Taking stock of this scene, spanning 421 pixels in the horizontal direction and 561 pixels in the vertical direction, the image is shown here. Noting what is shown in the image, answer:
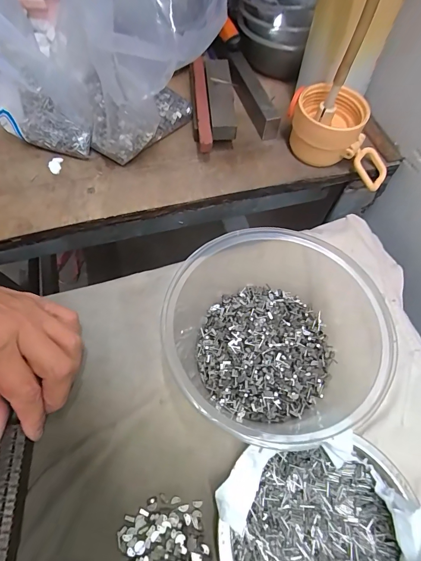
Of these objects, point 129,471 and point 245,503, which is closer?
point 245,503

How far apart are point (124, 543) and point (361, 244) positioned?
0.303m

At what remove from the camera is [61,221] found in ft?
0.956

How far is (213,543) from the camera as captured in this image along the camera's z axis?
208mm

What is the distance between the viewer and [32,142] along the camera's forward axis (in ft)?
1.076

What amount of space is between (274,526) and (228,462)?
4.5 cm

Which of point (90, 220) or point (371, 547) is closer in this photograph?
point (371, 547)

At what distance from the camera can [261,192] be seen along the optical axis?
32.8 cm

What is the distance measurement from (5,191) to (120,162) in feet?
0.351

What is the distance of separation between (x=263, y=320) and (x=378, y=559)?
161 mm

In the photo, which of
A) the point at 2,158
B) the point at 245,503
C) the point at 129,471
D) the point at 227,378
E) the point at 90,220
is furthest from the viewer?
the point at 2,158

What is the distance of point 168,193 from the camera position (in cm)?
31.2

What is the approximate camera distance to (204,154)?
330 millimetres

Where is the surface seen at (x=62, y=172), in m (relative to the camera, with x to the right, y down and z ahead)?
(-0.142, -0.104, 0.321)

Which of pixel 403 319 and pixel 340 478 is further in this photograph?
pixel 403 319

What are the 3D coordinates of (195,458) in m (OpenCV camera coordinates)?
(-0.011, 0.123, 0.231)

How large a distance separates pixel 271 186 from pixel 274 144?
2.21 inches

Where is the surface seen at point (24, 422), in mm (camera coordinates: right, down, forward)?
(-119, 91, 215)

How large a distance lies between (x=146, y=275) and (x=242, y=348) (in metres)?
0.117

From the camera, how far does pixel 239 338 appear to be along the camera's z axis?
0.840ft

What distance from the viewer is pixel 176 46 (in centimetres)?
26.1

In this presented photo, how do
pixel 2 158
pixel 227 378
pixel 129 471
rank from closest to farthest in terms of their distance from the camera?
1. pixel 129 471
2. pixel 227 378
3. pixel 2 158

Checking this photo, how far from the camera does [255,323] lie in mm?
258
